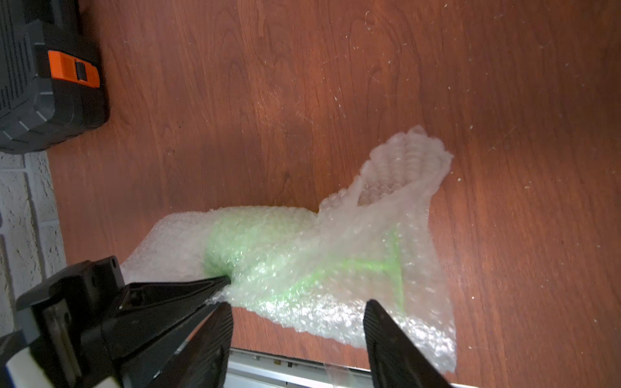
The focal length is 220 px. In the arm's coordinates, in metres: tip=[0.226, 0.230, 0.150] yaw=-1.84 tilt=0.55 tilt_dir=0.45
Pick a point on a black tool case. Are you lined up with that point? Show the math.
Black tool case: pixel (50, 108)
Going straight down, the gripper lands at: (352, 236)
Error right in the image ≈ -0.410 m
Error up in the image ≈ 0.143 m
Image right, in the arm's axes = (cos(yaw), sin(yaw)) = (cos(-1.84), sin(-1.84)) = (-0.266, -0.964)
Image up, in the arm's axes = (-sin(yaw), cos(yaw)) = (0.964, -0.266)
Move = error right × image right + error up × image up = -0.410 × (-0.266, -0.964) + 0.143 × (0.964, -0.266) = (0.247, 0.357) m
Goal = tip + move = (0.226, 0.230) + (0.247, 0.357) = (0.473, 0.587) m
Length of the move = √(0.247² + 0.357²) = 0.434 m
Lined up (within 0.02 m)? 0.434 ≥ 0.02, so no
